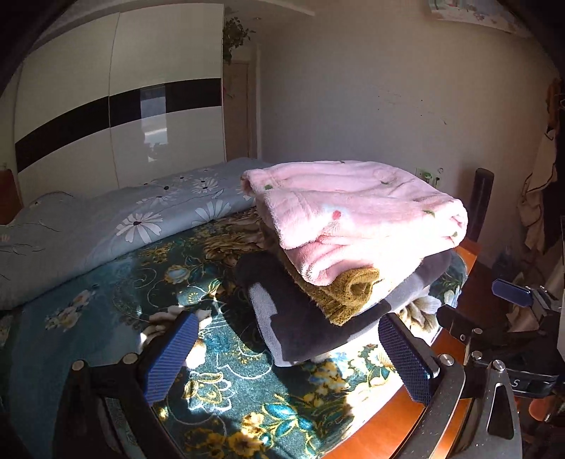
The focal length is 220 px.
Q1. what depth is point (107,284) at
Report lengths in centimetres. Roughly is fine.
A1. 46 cm, roughly.

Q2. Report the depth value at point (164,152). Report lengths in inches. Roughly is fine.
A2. Around 64 in.

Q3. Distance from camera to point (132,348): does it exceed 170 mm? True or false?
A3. True.

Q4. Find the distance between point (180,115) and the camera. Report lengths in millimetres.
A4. 1583 mm from the camera.

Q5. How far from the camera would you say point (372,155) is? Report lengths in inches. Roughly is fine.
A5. Depth: 77 in.

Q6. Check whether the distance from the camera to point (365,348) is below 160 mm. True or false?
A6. False.

